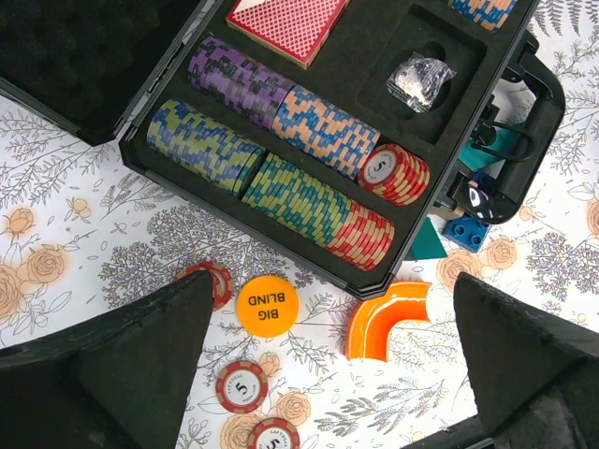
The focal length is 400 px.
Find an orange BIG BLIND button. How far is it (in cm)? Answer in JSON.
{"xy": [267, 305], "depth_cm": 31.6}
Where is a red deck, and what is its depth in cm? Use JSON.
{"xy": [287, 25], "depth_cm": 28.1}
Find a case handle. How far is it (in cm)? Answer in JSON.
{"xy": [536, 123], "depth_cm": 31.8}
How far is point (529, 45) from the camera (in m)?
0.312
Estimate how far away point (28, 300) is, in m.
0.302
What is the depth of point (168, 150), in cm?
26.4
